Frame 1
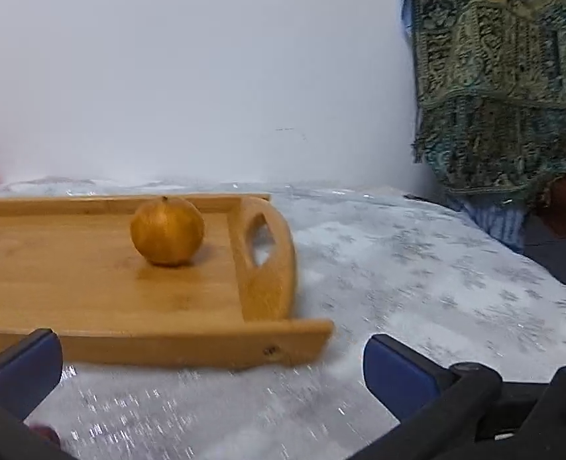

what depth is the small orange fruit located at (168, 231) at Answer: about 337 millimeters
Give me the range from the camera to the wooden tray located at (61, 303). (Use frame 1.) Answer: about 292 millimeters
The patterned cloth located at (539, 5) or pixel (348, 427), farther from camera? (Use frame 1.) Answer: the patterned cloth located at (539, 5)
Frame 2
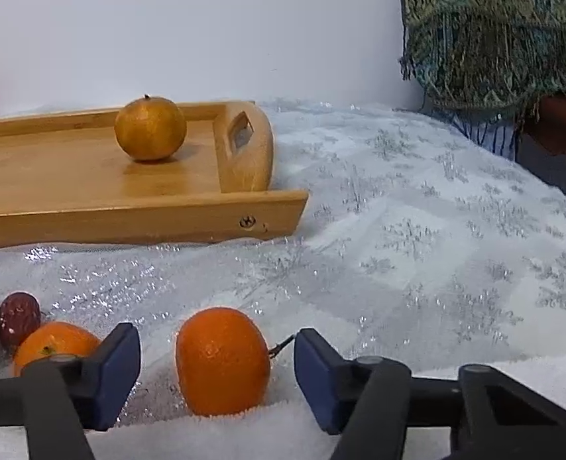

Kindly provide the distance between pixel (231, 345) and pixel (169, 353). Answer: about 55 millimeters
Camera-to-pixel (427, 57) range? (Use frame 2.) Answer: about 659 millimeters
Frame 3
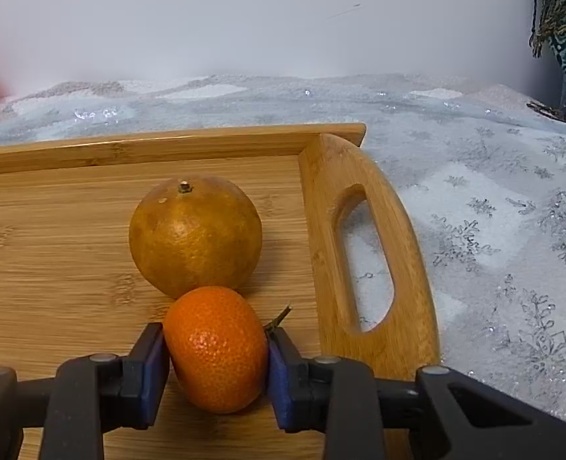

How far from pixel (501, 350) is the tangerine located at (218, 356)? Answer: about 129 millimeters
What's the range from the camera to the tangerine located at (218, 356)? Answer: about 123 millimeters
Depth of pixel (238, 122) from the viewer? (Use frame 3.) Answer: about 388 millimeters
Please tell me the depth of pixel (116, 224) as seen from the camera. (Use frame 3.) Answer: about 253 millimeters
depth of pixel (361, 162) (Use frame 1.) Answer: about 824 millimeters
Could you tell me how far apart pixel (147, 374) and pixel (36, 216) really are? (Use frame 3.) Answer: about 198 millimeters
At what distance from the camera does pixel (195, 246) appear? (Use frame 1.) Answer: about 352 millimeters
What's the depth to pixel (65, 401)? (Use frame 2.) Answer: about 75 millimeters
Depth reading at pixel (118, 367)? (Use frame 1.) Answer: about 240 millimeters
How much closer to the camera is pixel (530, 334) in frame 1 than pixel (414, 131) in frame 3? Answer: 69 millimeters
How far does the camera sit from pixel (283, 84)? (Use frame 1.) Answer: about 762 millimeters
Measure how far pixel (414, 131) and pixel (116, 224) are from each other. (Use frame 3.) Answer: about 243 millimeters
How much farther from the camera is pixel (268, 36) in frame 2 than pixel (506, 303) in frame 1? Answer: 399 millimeters
